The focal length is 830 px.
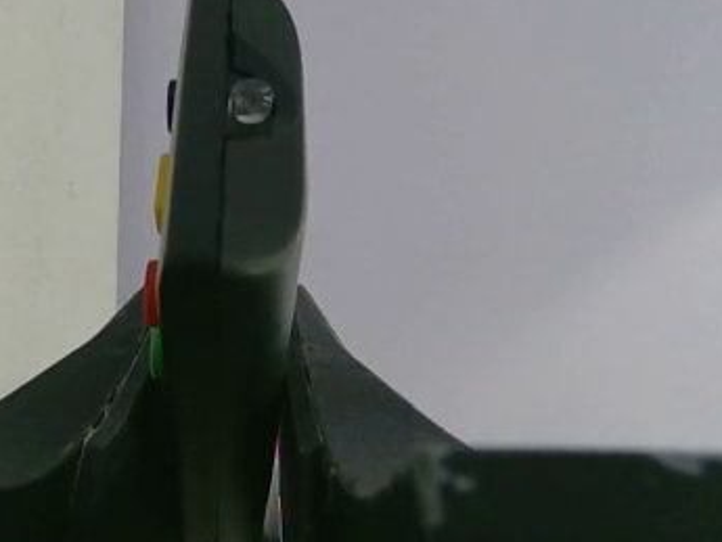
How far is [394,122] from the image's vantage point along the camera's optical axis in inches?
36.42

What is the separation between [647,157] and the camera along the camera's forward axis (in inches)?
37.22

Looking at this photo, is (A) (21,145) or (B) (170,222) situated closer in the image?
(B) (170,222)

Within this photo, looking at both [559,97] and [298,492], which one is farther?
[559,97]

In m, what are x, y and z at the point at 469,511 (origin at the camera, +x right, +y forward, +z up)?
(0.004, 0.034, -0.009)

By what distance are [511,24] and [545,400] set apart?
0.420 metres

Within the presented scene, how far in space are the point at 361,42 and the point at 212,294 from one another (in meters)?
0.898

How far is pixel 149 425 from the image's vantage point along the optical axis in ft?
0.265

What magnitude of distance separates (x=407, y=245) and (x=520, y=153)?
0.164 metres

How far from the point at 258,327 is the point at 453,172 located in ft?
2.814

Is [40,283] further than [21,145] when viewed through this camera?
Yes

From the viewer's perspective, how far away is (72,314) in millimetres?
679

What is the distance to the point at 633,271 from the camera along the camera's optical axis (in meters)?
0.931

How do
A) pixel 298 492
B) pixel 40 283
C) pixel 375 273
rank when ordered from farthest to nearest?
pixel 375 273
pixel 40 283
pixel 298 492

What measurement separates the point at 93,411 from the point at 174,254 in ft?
0.067

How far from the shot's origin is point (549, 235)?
92.5cm

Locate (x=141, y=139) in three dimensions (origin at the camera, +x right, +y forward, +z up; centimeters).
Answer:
(-24.7, 89.7, 14.8)

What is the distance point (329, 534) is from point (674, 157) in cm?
98.9

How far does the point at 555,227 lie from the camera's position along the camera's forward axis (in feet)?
3.040

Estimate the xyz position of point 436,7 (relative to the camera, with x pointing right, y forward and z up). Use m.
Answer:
(0.086, 0.945, 0.305)

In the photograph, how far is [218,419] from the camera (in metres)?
0.083

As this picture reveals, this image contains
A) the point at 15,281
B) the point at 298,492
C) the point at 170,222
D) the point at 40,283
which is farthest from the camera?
the point at 40,283

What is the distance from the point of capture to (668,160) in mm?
948
